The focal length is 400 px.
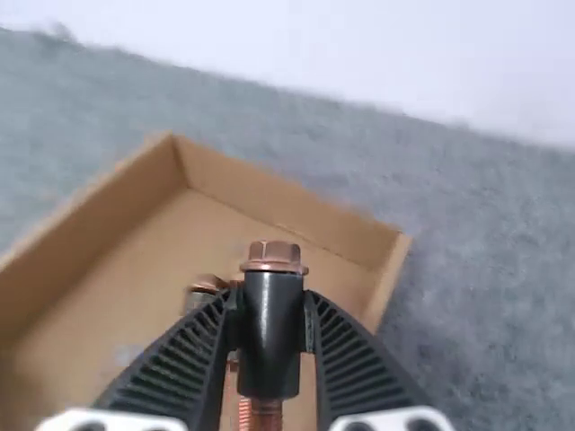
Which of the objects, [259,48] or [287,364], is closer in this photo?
[287,364]

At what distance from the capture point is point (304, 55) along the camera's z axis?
0.31m

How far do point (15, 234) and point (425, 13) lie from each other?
11.25 inches

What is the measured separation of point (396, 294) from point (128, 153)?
7.75 inches

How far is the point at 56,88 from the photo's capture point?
32.0 cm

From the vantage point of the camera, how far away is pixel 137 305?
202mm

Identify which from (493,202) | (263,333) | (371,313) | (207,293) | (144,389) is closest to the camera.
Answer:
(144,389)

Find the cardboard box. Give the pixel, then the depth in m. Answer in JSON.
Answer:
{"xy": [117, 206], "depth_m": 0.207}

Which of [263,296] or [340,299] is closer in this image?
[263,296]

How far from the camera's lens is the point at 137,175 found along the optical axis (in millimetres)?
213

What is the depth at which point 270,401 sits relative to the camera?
0.356ft

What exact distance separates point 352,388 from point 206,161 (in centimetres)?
17.7

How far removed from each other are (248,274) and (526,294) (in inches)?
6.80

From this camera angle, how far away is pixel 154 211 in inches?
9.15

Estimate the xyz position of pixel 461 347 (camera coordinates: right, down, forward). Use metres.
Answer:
(0.080, 0.064, 0.197)

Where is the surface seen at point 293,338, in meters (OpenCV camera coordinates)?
(-0.001, 0.034, 0.112)

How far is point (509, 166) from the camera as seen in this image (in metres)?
0.28

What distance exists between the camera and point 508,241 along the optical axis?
0.24 meters
